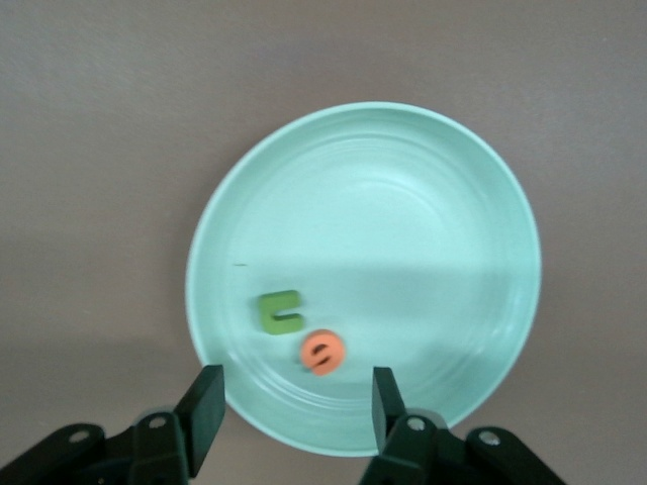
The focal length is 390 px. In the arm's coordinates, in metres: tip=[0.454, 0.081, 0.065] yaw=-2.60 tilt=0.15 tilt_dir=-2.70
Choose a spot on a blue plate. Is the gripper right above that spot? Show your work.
Blue plate: pixel (376, 209)
Where the gripper would land: (289, 332)
Offset right in the picture ≈ 0.052 m
Offset up in the picture ≈ 0.070 m
Picture right, in the arm's axes = (cos(yaw), sin(yaw)) = (cos(-2.60), sin(-2.60)) = (-0.857, -0.516)
Picture up, in the arm's axes = (-sin(yaw), cos(yaw)) = (0.516, -0.857)
Move = offset right · picture right + offset up · picture up = 0.052 · (-0.857, -0.516) + 0.070 · (0.516, -0.857) = (-0.008, -0.087) m
Target = tip + move = (0.454, 0.081) + (-0.008, -0.087) = (0.446, -0.006) m
Length of the move = √((-0.008)² + (-0.087)²) = 0.087 m
Lined up (within 0.02 m)? 0.087 ≥ 0.02, so no
